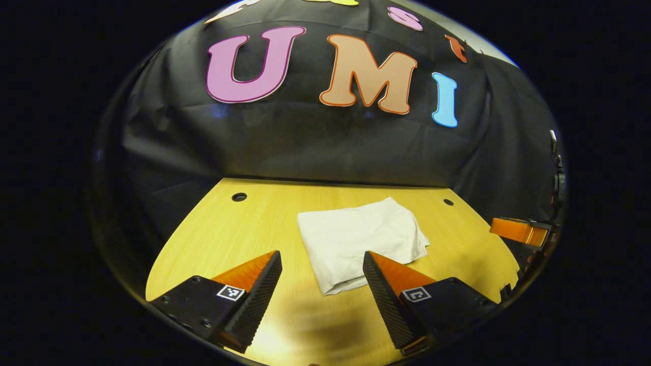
I need to know which is nearer the camera, the tabletop at pixel (244, 229) or pixel (219, 261). Answer in a sentence.

In this photo, of the tabletop at pixel (244, 229) and pixel (219, 261), the one closer to the camera is pixel (219, 261).

Let me check the distance from the tabletop at pixel (244, 229) to pixel (275, 102). [mm] Answer in a sentence.

The estimated distance from pixel (275, 102) to the tabletop at pixel (244, 229) is 383 mm.

how much deeper in the frame is pixel (397, 190) than pixel (286, 211)
[mm] Answer in a sentence.

Along the optical axis, pixel (397, 190) lies beyond pixel (286, 211) by 153 mm.

